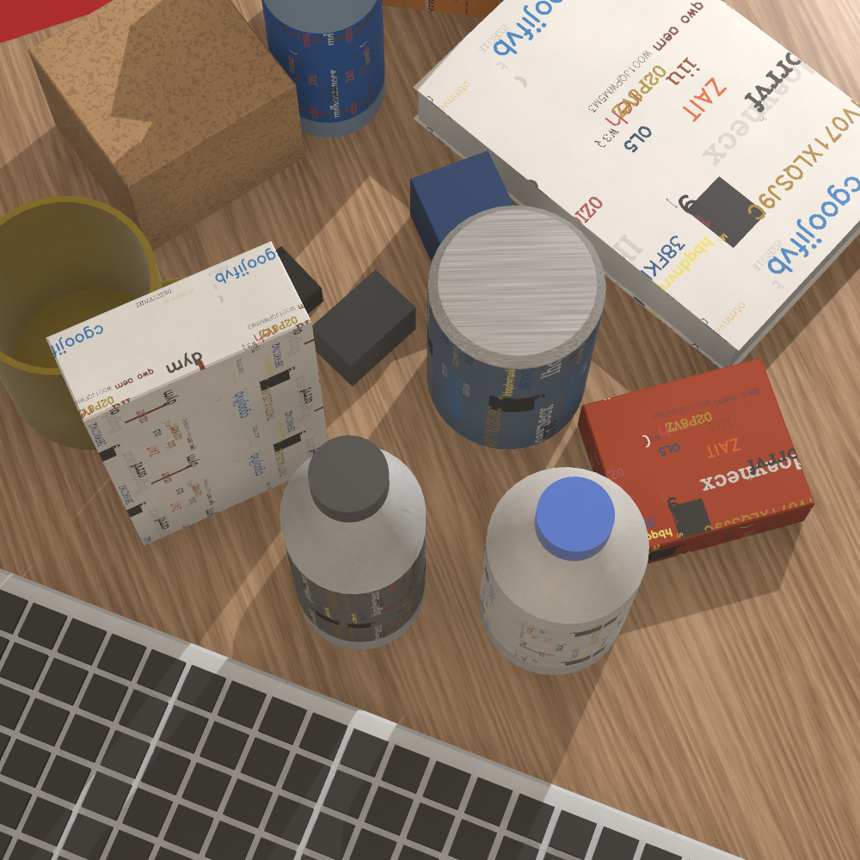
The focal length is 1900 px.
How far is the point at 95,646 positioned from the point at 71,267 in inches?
6.94

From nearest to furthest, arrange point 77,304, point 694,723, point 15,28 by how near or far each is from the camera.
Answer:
point 694,723 < point 77,304 < point 15,28

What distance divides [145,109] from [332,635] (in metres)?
0.251

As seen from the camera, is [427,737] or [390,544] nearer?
[390,544]

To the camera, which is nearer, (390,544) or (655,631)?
(390,544)

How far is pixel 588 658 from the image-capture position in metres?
0.823

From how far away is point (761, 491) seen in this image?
2.759ft

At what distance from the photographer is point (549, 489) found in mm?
727

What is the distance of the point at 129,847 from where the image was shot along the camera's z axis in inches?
31.41

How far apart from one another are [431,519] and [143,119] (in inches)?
8.76

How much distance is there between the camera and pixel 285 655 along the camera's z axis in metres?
0.843

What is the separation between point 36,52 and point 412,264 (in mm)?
199

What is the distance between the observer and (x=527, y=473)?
872 millimetres

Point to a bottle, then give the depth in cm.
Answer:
(356, 543), 72.2 cm

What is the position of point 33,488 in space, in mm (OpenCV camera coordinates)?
(-181, 27, 869)

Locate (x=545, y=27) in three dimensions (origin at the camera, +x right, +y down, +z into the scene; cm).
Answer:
(5.6, -19.4, 91.5)

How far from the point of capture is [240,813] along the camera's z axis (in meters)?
0.803

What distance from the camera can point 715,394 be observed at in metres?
0.856
